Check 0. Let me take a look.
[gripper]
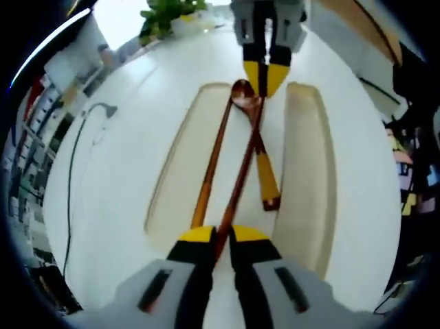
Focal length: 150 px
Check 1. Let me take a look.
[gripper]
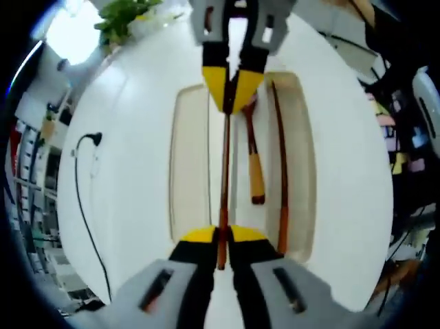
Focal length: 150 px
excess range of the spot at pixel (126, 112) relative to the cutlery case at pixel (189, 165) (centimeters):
6.9
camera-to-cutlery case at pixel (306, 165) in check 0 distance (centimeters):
13.0
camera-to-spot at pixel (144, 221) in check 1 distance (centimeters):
17.6
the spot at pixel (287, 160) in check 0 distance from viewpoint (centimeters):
13.7
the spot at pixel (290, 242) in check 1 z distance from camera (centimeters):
12.8
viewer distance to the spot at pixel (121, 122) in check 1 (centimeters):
24.5
